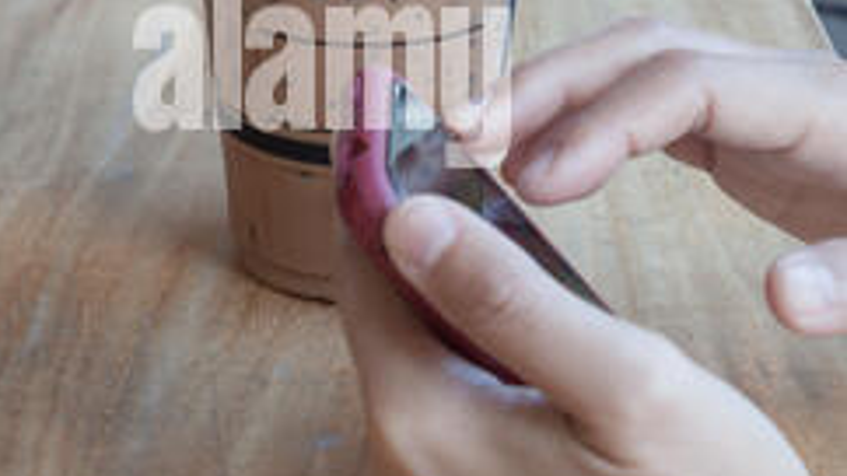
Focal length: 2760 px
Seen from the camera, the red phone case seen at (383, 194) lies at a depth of 60.1cm.
